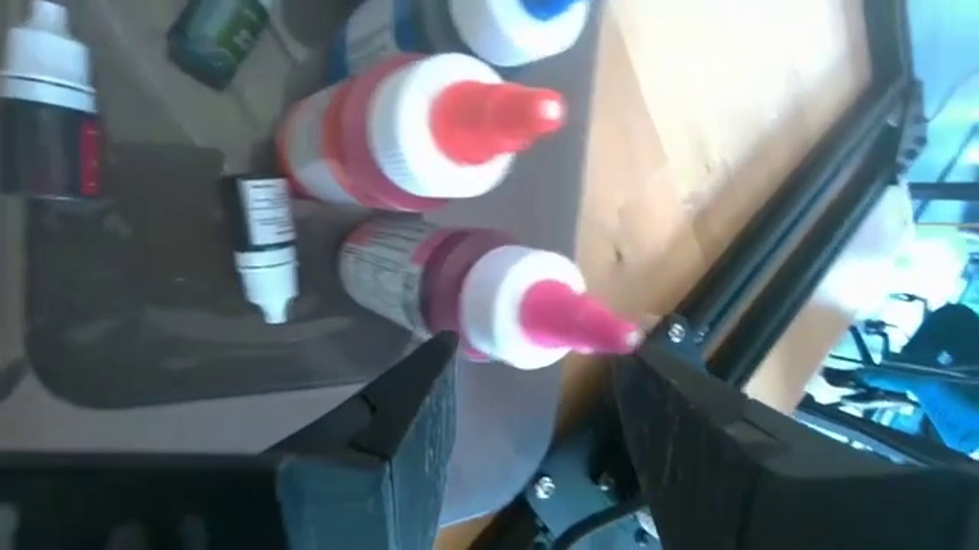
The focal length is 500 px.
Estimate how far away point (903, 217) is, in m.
0.479
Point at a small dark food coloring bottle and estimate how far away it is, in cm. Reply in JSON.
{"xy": [256, 205], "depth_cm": 14.9}
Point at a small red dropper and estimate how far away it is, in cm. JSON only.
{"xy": [491, 116], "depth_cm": 9.6}
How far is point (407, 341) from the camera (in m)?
0.208
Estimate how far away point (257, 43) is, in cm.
16.1
